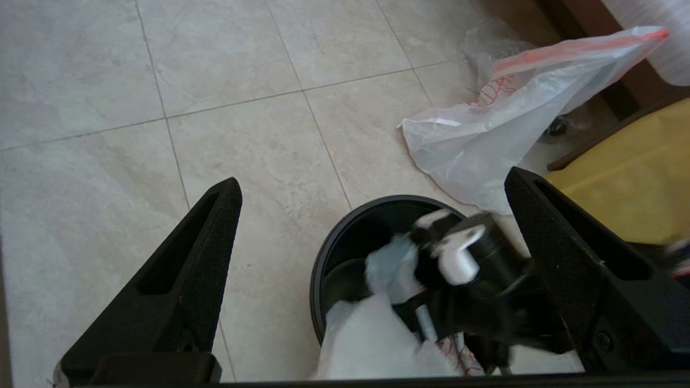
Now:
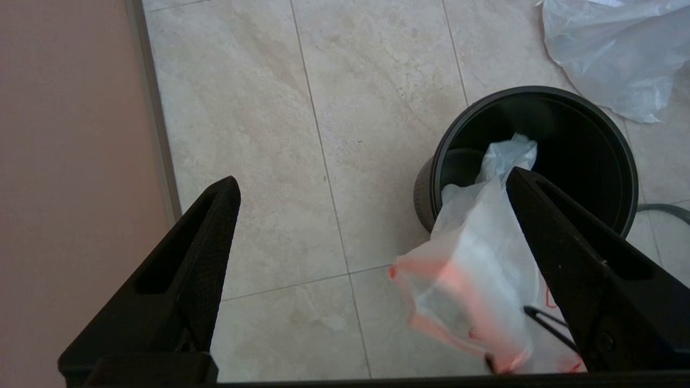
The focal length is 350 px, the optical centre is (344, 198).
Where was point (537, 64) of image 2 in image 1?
[408, 174]
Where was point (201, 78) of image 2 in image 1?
[60, 216]
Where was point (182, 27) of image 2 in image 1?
[41, 164]
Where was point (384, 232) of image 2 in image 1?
[286, 364]
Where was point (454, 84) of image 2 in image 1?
[339, 198]
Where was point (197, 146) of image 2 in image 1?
[47, 295]
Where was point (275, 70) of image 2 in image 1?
[151, 201]
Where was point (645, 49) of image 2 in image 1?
[486, 157]
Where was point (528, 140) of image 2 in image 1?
[405, 240]
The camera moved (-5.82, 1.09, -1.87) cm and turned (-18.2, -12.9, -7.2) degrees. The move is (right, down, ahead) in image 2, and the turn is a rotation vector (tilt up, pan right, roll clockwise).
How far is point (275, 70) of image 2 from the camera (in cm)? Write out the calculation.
Match in image 1: (151, 201)
Lens distortion: small
With the camera's turn undone = (151, 201) rotated by (18.2, 12.9, 7.2) degrees = (244, 72)
Disparity in x = 244 − 275 = -31 px
Pixels from centre = 244 − 344 = -100 px
Depth = (focal length × move right − pixels from centre × move ahead) ÷ disparity = (350 × (-5.82) − (-100) × (-1.87)) ÷ (-31) = (-2037 − 187) ÷ (-31) = -2224 ÷ (-31) = 71.7 cm
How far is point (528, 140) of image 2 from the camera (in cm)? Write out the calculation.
Match in image 1: (405, 240)
Lens distortion: small
With the camera's turn undone = (405, 240) rotated by (18.2, 12.9, 7.2) degrees = (493, 140)
Disparity in x = 493 − 528 = -35 px
Pixels from centre = 493 − 344 = 149 px
Depth = (focal length × move right − pixels from centre × move ahead) ÷ disparity = (350 × (-5.82) − 149 × (-1.87)) ÷ (-35) = (-2037 − (-278.63)) ÷ (-35) = -1758.37 ÷ (-35) = 50.2 cm
